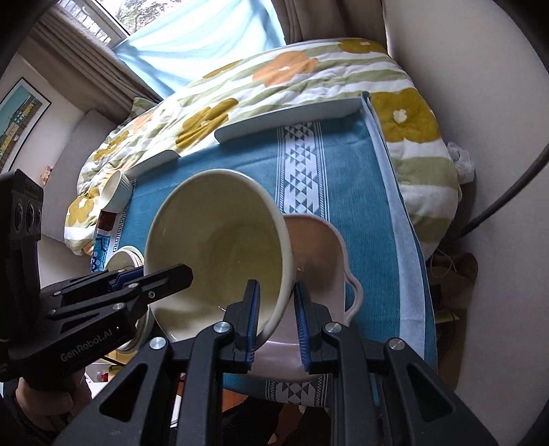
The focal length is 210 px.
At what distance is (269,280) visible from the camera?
5.99 inches

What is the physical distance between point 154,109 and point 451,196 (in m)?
1.604

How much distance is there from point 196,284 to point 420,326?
0.671ft

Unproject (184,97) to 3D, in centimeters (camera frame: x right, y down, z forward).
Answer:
(-49.9, -74.2, 89.9)

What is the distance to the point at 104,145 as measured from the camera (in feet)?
3.530

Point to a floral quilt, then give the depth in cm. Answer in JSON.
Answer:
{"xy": [275, 79], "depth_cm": 69.1}

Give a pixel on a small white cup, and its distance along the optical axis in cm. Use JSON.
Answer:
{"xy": [117, 192], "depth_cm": 39.1}

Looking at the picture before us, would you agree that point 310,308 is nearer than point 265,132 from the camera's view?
Yes

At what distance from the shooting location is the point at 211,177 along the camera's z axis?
0.130 meters

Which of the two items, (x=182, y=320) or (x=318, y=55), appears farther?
(x=318, y=55)

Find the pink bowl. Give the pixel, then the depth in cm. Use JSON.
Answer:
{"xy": [319, 254], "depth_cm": 19.4}

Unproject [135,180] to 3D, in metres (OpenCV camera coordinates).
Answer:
(-0.371, -0.142, 0.458)

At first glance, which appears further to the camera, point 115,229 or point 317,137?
point 115,229

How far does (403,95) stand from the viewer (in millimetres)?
446

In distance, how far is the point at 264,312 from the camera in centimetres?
14.2

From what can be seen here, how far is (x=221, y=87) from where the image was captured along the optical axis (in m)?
0.819

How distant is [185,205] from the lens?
0.145 metres

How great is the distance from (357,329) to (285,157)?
9.85 inches

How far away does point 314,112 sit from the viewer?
290mm

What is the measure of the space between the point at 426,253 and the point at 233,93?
3.026ft
